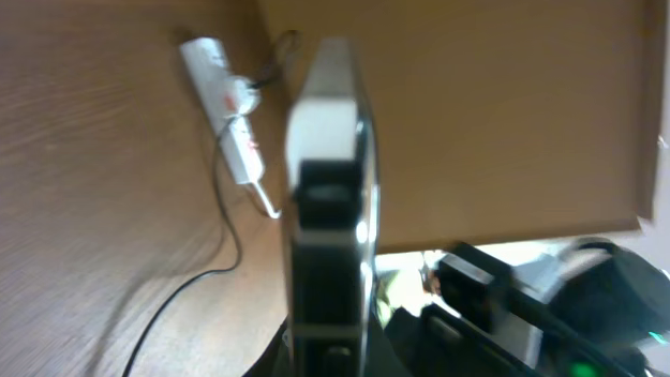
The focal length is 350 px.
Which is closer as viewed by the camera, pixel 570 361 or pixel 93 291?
pixel 570 361

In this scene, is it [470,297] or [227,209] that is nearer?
[470,297]

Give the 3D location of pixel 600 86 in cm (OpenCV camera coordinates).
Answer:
(57.0, -21.9, 73.2)

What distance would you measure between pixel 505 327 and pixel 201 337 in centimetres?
30.8

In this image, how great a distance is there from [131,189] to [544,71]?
0.803m

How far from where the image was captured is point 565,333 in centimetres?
22.3

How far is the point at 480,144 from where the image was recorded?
32.61 inches

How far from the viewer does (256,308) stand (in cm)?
50.1

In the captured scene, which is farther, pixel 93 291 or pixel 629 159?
pixel 629 159

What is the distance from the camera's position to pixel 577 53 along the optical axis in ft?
2.343

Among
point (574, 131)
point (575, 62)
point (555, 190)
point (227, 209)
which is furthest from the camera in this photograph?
point (555, 190)

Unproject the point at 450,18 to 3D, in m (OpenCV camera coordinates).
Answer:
(0.245, -0.359, 0.729)

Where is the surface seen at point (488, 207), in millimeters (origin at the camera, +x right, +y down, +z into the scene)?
(399, 49, 898)

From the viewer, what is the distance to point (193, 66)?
0.456 m

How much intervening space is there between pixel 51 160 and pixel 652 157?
104.8cm

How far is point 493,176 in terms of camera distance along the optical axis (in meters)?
0.858

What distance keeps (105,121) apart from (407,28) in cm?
64.0

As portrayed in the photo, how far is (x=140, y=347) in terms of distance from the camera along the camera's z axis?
29.7cm

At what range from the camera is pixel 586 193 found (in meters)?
0.836

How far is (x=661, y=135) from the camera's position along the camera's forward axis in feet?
2.417

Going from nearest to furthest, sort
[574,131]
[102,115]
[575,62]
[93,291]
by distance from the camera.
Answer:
[93,291], [102,115], [575,62], [574,131]

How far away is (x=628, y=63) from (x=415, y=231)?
1.970 feet

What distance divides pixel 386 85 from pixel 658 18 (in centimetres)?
53.2
